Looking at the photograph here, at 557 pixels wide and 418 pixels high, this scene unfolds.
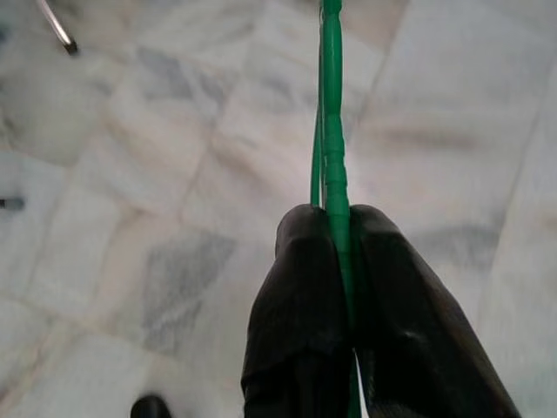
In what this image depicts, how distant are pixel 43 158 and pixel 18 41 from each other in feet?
1.108

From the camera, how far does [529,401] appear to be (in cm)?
57.7

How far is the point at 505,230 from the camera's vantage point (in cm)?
65.0

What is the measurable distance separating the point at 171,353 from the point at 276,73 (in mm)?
617

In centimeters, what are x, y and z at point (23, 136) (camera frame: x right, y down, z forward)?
(-60.3, -16.6, 82.5)

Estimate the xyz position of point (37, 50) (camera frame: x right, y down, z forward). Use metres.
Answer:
(-0.603, -0.389, 0.873)

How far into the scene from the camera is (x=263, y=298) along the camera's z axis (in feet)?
0.213

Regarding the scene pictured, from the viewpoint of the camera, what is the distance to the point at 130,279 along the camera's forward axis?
691 millimetres

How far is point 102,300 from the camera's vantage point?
686 millimetres

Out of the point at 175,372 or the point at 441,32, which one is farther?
the point at 441,32

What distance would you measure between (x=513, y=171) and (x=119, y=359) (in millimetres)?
846

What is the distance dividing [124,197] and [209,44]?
0.405m

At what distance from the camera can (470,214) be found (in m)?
0.667

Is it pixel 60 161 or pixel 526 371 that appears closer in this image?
pixel 526 371

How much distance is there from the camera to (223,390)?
2.047 feet

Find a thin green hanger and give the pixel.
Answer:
(331,122)

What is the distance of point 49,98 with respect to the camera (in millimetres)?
840
